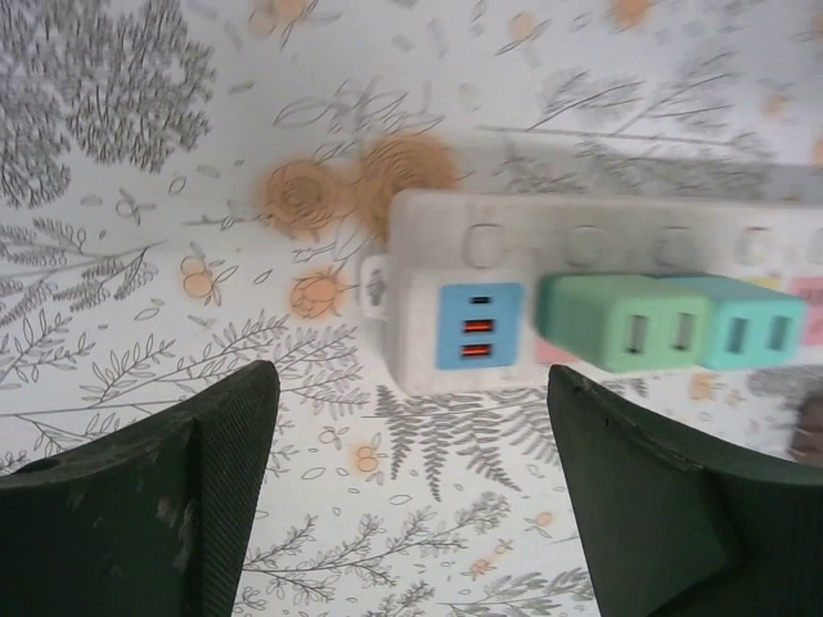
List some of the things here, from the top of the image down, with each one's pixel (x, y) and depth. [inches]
1. white plastic box: [439, 238], 7.1 in
2. green block: [614, 323], 6.1 in
3. teal block: [751, 325], 6.7 in

